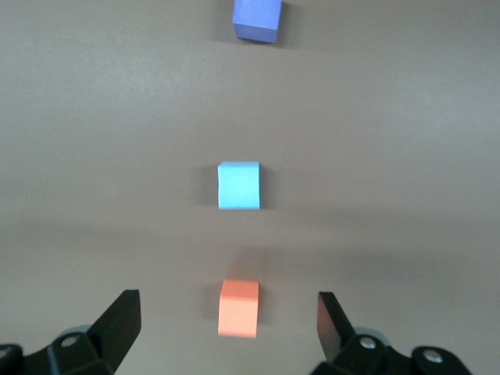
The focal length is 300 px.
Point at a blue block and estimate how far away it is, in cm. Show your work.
Location: (238, 185)
Edges: (217, 185), (260, 185)
Apparent span = 260 − 217 = 43 px
Actual span ≈ 6.2 cm
Depth = focal length × actual span ÷ apparent span = 300 × 6.2 ÷ 43 = 43.3 cm
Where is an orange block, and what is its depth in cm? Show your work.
Location: (239, 308)
Edges: (219, 306), (258, 309)
Apparent span = √((258 − 219)² + (309 − 306)²) = 39 px
Actual span ≈ 6.1 cm
Depth = focal length × actual span ÷ apparent span = 300 × 6.1 ÷ 39 = 46.9 cm
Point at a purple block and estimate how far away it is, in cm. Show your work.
Location: (256, 19)
Edges: (233, 18), (279, 22)
Apparent span = √((279 − 233)² + (22 − 18)²) = 46 px
Actual span ≈ 6.0 cm
Depth = focal length × actual span ÷ apparent span = 300 × 6.0 ÷ 46 = 39.1 cm
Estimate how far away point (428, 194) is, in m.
0.49
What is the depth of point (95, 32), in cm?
45.0
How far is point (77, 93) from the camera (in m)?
0.47
